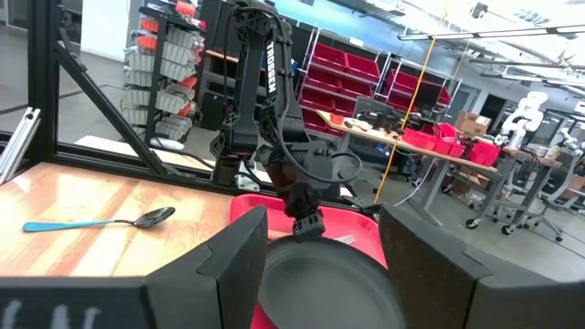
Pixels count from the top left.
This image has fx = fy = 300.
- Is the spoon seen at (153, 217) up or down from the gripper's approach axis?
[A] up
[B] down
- B
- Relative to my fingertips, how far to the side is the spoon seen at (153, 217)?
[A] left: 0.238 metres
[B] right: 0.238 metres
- A
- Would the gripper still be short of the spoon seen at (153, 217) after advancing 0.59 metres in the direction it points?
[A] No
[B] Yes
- A
